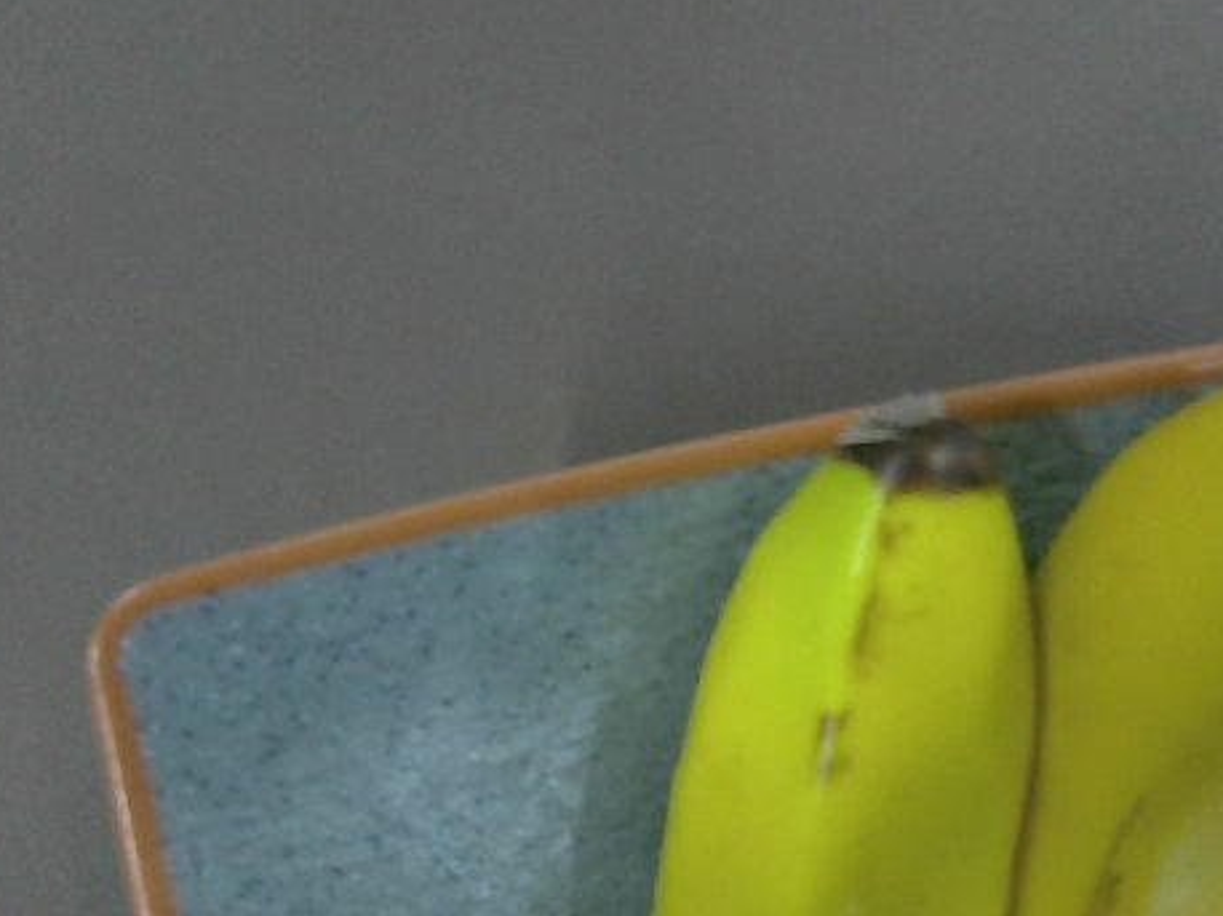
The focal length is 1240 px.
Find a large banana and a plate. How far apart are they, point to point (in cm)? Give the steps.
Large banana: at (855, 767), depth ≈ 12.7 cm
Plate: at (391, 733), depth ≈ 14.2 cm
Gap across the image ≈ 5.2 cm
Depth gap = 14.2 - 12.7 = 1.5 cm
Straight-line distance = √(gap across the image² + depth gap²) = √(5.2² + 1.5²) = 5.4 cm
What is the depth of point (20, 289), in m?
0.185
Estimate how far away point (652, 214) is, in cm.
19.8
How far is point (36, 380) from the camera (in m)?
0.187
